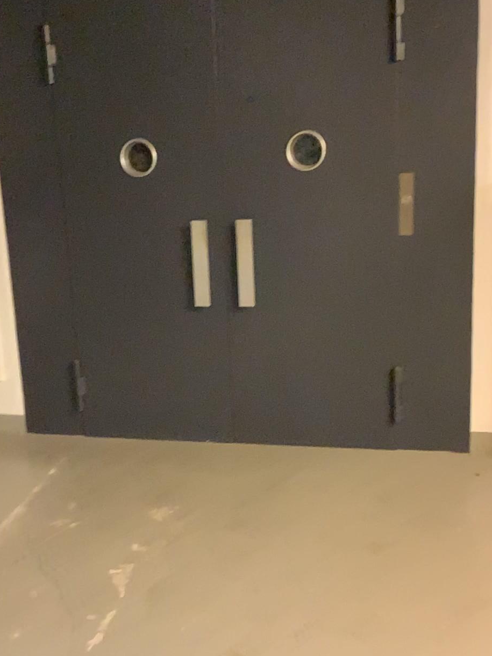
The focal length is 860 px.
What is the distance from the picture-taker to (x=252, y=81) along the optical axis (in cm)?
425

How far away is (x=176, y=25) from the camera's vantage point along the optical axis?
428cm

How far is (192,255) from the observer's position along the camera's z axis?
4.47 metres

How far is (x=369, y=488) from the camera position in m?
3.99

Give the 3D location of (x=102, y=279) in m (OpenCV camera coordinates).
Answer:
(-0.78, -0.26, 4.67)

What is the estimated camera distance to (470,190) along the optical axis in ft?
13.5

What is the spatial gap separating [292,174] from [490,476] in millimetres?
1759

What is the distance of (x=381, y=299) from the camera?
432 cm

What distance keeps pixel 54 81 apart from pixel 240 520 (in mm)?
2473

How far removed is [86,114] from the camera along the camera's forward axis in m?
4.50

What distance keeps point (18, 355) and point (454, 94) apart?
271cm

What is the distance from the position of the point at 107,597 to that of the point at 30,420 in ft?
6.55

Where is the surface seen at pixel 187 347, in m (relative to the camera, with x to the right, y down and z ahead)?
(-0.31, 0.11, 4.62)

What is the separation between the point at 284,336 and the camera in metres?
4.48

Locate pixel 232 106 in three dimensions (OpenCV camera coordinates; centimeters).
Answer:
(-7, -111, 430)

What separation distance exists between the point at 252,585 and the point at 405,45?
2544 millimetres

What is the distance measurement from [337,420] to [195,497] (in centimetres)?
95

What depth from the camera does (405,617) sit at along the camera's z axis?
9.40 feet
